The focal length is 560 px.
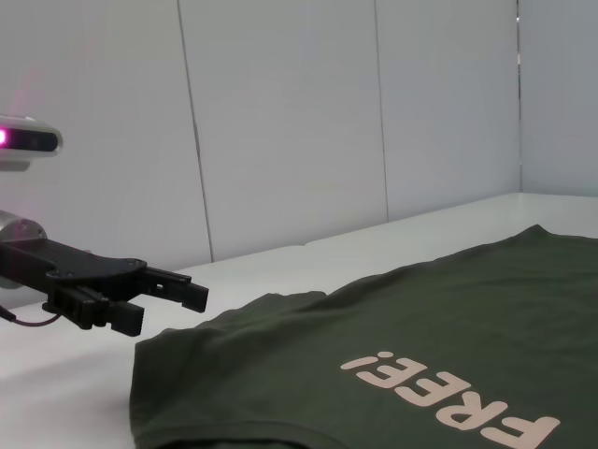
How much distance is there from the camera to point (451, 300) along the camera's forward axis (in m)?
0.62

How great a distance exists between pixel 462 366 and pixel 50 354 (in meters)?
0.41

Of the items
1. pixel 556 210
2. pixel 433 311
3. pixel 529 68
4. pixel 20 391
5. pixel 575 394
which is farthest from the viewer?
pixel 529 68

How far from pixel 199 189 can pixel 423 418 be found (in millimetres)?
636

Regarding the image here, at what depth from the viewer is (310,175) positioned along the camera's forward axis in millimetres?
1048

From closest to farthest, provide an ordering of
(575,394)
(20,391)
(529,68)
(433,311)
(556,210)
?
(575,394) → (20,391) → (433,311) → (556,210) → (529,68)

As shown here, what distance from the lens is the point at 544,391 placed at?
1.340 feet

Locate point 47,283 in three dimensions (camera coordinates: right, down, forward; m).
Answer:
(-0.193, 0.043, 0.429)

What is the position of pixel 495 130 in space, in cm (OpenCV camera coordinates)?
(42.9, -21.6, 128.0)

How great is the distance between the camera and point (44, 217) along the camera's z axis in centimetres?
81.8

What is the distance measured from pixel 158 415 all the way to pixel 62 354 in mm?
213

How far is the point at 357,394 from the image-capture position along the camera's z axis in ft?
1.41

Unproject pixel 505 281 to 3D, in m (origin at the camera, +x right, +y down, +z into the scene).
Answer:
(0.237, 0.064, 0.670)

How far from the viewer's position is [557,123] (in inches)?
48.24

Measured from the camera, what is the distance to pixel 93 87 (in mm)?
842

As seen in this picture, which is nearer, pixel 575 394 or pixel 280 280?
pixel 575 394

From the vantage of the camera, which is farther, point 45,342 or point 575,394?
point 45,342

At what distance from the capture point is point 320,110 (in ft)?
3.43

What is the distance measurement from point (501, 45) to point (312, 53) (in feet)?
1.59

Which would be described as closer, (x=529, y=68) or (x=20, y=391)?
(x=20, y=391)

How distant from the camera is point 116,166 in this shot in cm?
86.7

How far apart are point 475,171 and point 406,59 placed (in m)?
0.30

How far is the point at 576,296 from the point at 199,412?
40.6 cm
